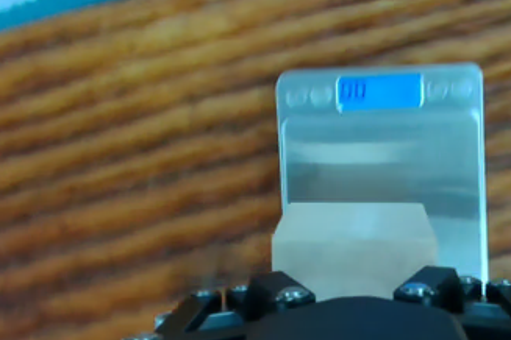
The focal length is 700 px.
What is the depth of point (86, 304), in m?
0.379
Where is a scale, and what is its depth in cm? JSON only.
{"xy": [378, 123], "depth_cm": 36.1}
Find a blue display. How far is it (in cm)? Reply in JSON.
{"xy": [382, 91], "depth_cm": 36.0}
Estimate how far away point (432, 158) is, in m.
0.363
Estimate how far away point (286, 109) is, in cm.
36.1
